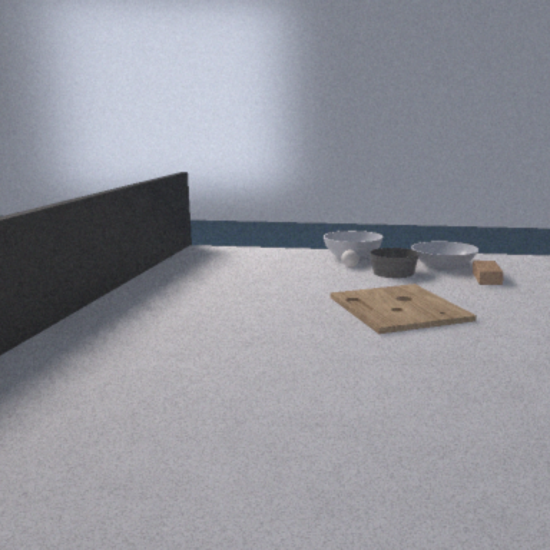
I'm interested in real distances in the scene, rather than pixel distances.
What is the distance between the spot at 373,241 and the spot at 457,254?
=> 8.0 inches
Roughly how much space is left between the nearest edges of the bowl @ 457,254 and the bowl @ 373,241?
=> 3.0 inches
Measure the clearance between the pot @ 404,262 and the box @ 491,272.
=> 4.8 inches
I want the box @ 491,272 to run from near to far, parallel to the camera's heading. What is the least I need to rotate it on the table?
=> 10 deg
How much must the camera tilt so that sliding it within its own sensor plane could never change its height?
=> 76 deg
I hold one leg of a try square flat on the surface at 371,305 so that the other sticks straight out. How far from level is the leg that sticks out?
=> 84 deg
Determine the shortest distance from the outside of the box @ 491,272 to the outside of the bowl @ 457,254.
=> 0.4 inches
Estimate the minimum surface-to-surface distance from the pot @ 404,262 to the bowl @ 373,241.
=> 1.9 inches
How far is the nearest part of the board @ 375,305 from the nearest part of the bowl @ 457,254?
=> 5.5 inches
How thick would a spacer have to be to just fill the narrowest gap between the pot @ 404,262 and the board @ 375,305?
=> 3.3 inches
